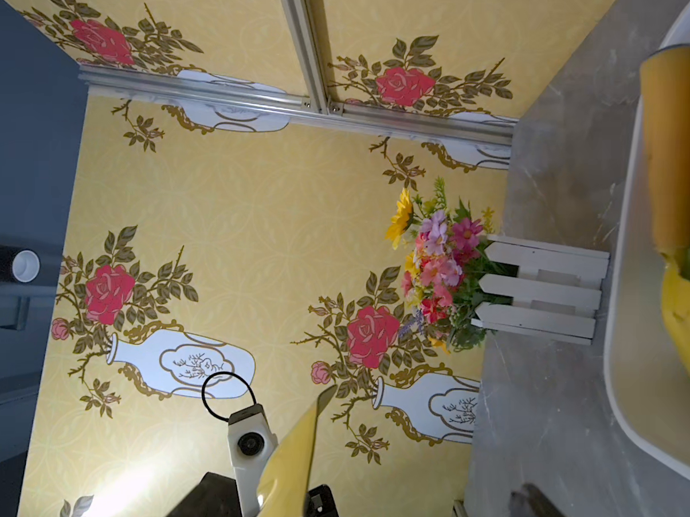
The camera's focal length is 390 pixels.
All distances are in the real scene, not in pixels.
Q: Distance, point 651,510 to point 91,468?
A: about 0.981 metres
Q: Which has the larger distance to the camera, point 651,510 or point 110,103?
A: point 110,103
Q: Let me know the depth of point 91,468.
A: about 0.822 metres
